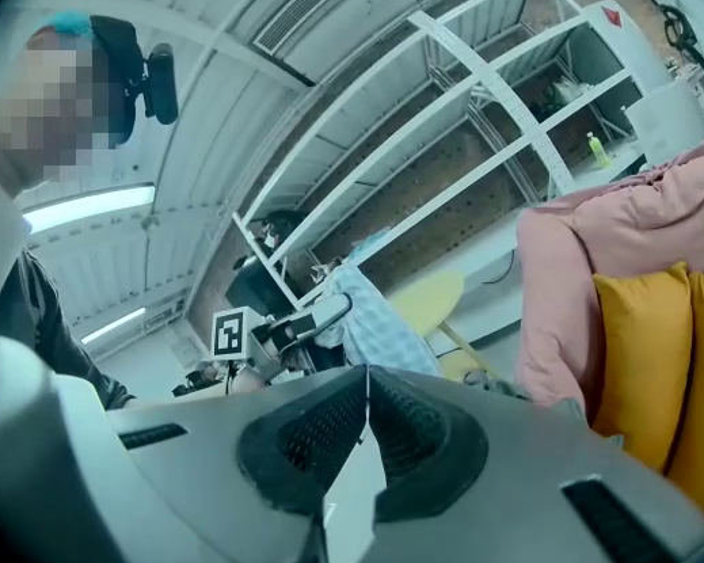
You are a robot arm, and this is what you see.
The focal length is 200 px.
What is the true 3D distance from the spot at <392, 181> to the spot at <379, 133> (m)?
0.438 m
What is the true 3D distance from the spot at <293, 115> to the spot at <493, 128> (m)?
1.758 m
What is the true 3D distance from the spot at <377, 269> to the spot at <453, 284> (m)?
1.282 m
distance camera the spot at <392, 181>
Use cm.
161.5 cm
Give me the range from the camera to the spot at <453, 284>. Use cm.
72.8 cm
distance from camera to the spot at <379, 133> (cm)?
149.7 cm
